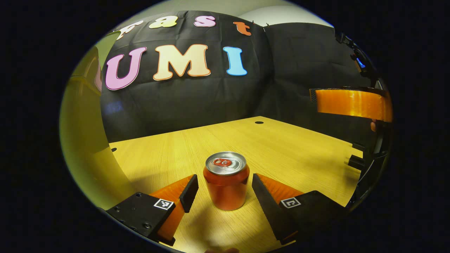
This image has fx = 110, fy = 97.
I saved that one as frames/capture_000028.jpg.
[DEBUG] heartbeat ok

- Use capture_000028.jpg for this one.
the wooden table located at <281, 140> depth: 0.400 metres
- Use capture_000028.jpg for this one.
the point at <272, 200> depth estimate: 0.071 metres
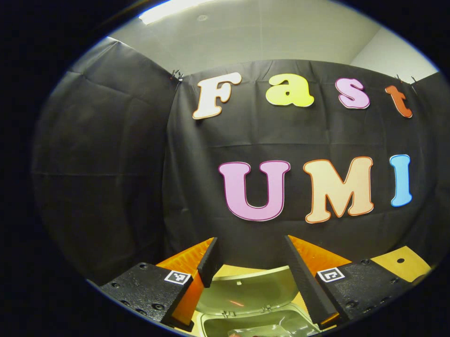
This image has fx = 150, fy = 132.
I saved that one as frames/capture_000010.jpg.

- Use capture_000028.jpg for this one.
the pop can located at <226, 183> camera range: 0.107 metres
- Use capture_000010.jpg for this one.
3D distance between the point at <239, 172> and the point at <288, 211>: 0.279 metres
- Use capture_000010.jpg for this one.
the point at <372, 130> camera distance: 0.393 metres
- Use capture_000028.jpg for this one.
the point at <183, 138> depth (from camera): 0.487 metres
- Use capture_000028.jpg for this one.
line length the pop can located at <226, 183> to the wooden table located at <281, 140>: 0.369 metres
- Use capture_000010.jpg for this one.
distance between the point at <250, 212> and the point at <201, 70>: 1.045 metres
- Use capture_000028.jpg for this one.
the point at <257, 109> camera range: 0.795 metres
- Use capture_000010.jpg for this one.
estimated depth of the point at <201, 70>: 0.805 metres
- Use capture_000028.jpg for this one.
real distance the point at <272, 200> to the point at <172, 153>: 0.346 metres
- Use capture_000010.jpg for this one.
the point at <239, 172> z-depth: 0.623 metres
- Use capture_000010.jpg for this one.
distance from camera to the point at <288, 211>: 0.542 metres
